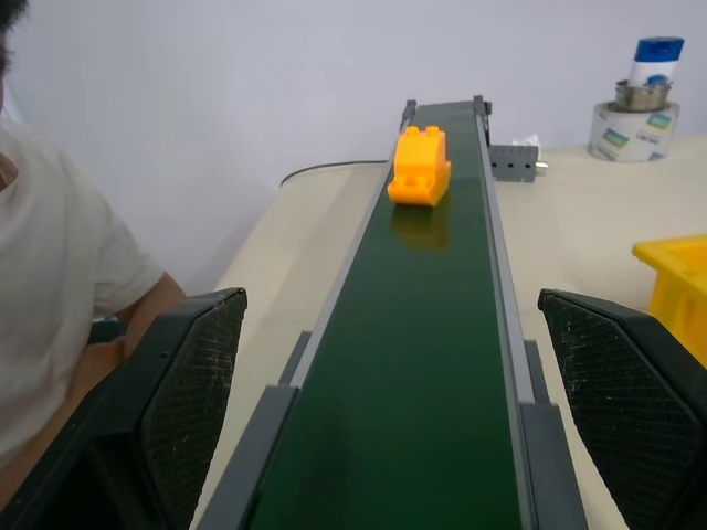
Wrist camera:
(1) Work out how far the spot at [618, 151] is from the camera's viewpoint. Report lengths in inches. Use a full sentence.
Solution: The z-distance from the camera to the spot at [618, 151] is 21 in.
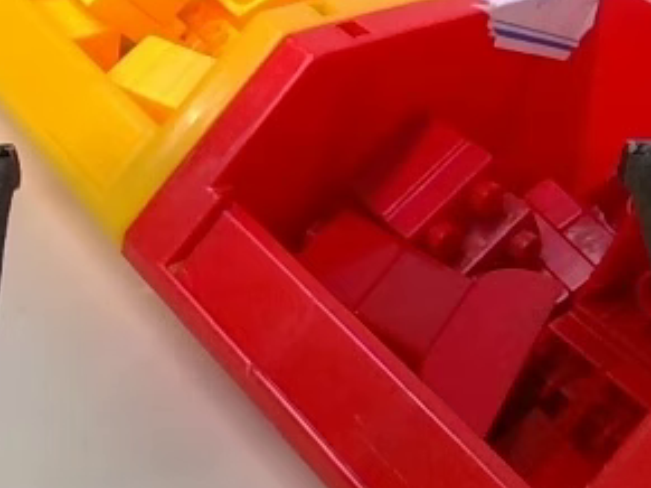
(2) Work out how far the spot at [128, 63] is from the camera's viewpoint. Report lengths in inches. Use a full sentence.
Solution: The z-distance from the camera to the spot at [128, 63] is 10 in.
